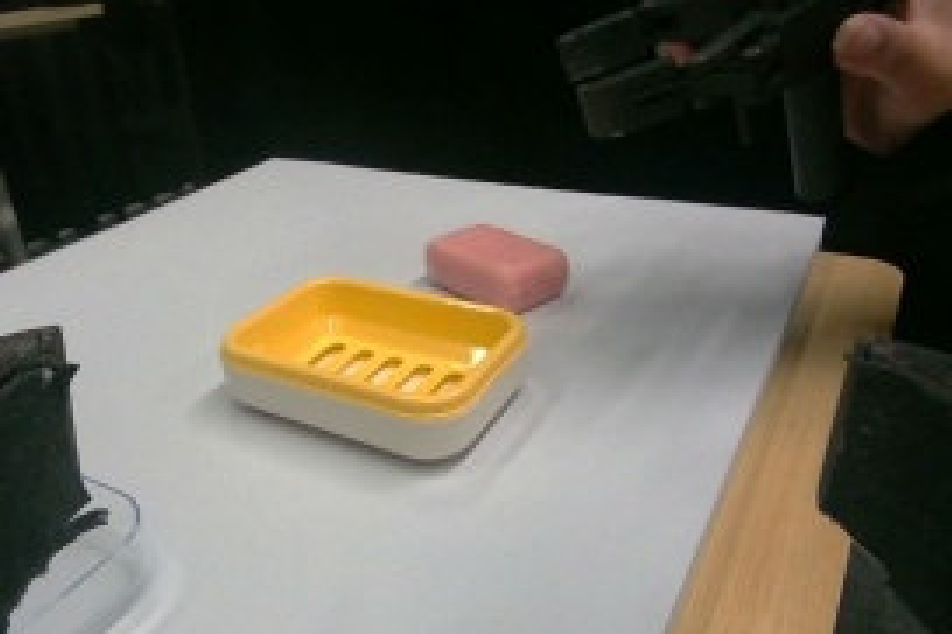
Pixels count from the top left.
**Camera directions only: what left/right, up/down and forward/back move takes the pink soap bar @ [505, 271] to the yellow soap dish @ [386, 362]? Report lengths in centimetres. No need to be exact. Positive means right and down and forward.**
-7, 5, -4

**Would the yellow soap dish @ [386, 362] turn out narrow enough for fingers spreading to 8.1 cm?**
no

